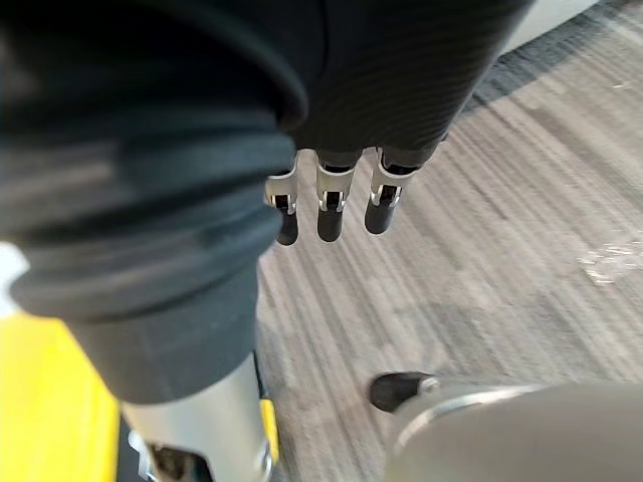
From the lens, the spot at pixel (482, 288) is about 21.7 inches away.
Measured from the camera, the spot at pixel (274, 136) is 2.2 inches away.
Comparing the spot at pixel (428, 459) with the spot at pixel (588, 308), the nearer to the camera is the spot at pixel (428, 459).
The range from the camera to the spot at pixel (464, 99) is 2.8 inches.
